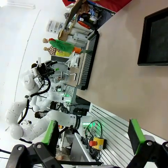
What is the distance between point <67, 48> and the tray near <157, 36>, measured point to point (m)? 4.27
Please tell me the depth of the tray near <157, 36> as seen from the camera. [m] 0.34
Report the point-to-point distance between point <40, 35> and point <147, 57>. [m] 5.31
